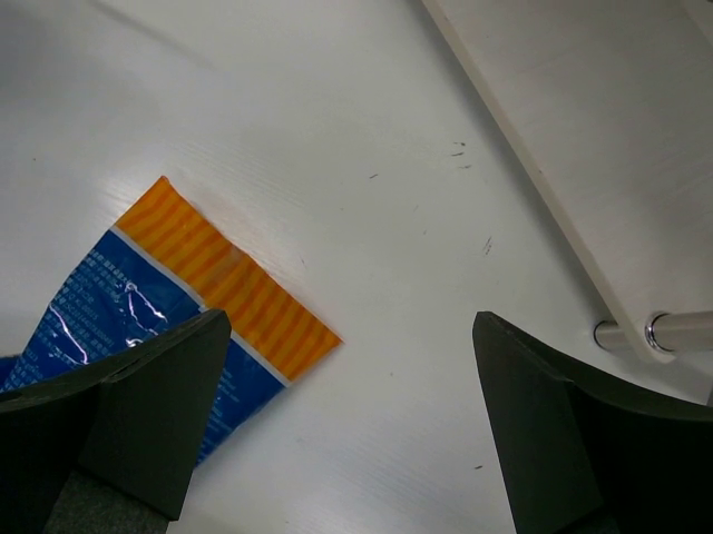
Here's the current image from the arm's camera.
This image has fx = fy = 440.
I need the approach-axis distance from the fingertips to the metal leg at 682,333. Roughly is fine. 7 cm
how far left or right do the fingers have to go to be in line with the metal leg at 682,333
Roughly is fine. 21 cm right
